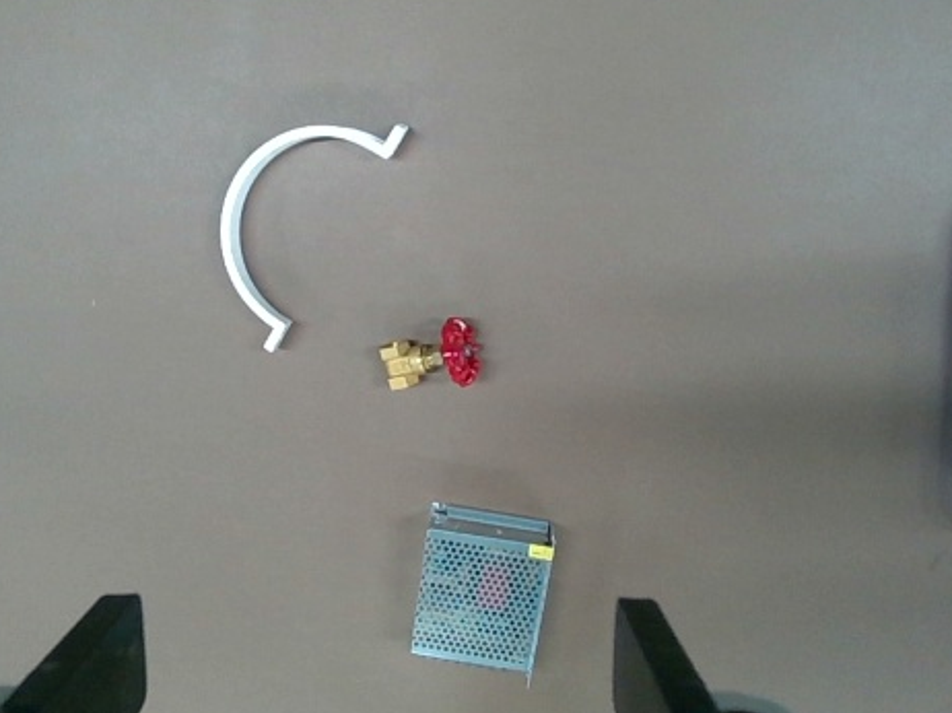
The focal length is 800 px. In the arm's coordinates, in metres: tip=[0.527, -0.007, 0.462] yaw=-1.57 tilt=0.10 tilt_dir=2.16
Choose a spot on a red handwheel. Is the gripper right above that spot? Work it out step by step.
Red handwheel: at (460, 351)
Spot straight below the gripper: (461, 342)
Error right in the picture ≈ -0.001 m
Error up in the picture ≈ -0.007 m
Picture right, in the arm's axes = (cos(yaw), sin(yaw)) = (cos(-1.57), sin(-1.57)) = (0.001, -1.000)
Picture up, in the arm's axes = (-sin(yaw), cos(yaw)) = (1.000, 0.001)
Move = error right × picture right + error up × picture up = -0.001 × (0.001, -1.000) + (-0.007) × (1.000, 0.001) = (-0.007, 0.001) m
Goal = tip + move = (0.527, -0.007) + (-0.007, 0.001) = (0.520, -0.006) m
Length of the move = √((-0.007)² + 0.001²) = 0.007 m
Lined up (within 0.02 m)? 0.007 < 0.02, so yes
